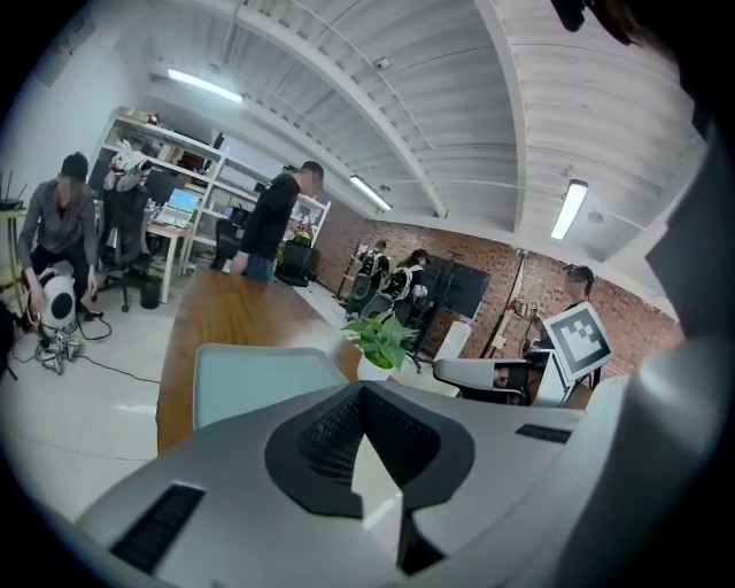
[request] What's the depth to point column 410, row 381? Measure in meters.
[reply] 1.904
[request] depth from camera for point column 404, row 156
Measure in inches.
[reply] 78.8
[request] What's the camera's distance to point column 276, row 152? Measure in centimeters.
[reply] 248.6
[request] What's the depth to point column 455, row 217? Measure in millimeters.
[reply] 3246
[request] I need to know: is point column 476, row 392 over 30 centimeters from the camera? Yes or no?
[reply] No.
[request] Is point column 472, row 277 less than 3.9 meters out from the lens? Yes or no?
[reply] Yes.
